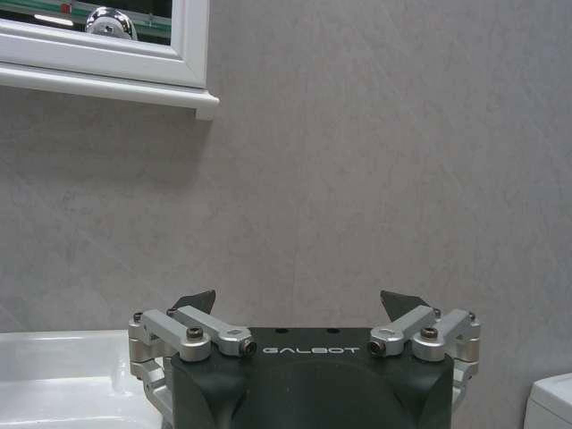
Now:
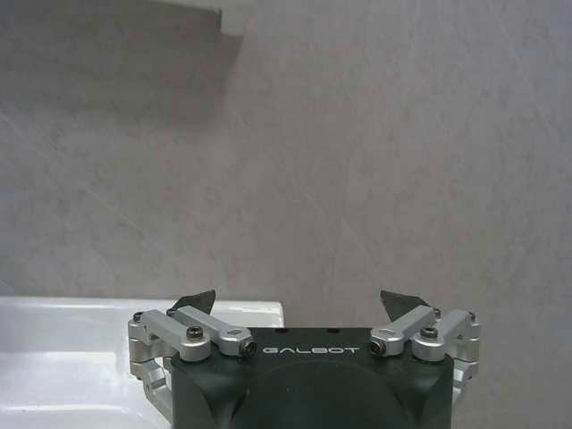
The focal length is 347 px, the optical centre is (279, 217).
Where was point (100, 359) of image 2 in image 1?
[97, 382]
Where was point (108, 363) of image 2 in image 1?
[105, 384]
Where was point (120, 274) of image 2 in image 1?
[115, 309]
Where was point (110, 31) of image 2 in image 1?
[111, 120]
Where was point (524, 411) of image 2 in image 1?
[467, 416]
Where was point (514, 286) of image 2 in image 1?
[444, 305]
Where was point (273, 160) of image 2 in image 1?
[238, 211]
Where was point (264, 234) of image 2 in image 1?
[234, 271]
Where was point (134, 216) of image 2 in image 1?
[127, 260]
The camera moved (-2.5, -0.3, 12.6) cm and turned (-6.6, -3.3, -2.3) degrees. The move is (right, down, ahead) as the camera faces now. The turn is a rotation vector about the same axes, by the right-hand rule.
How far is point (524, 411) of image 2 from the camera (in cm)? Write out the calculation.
In image 1: (467, 416)
Lens distortion: small
Without the rotation = (467, 416) rotated by (6.6, 3.3, 2.3) degrees = (474, 379)
Disparity in x = 474 − 524 = -50 px
Pixels from centre = 474 − 279 = 195 px
Depth = (focal length × move right − pixels from centre × move ahead) ÷ disparity = (347 × (-2.5) − 195 × 12.6) ÷ (-50) = (-867.5 − 2457) ÷ (-50) = -3324.5 ÷ (-50) = 66.5 cm
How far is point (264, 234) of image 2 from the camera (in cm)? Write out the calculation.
In image 1: (234, 271)
Lens distortion: small
Without the rotation = (234, 271) rotated by (6.6, 3.3, 2.3) degrees = (253, 229)
Disparity in x = 253 − 264 = -11 px
Pixels from centre = 253 − 279 = -26 px
Depth = (focal length × move right − pixels from centre × move ahead) ÷ disparity = (347 × (-2.5) − (-26) × 12.6) ÷ (-11) = (-867.5 − (-327.6)) ÷ (-11) = -539.9 ÷ (-11) = 49.1 cm
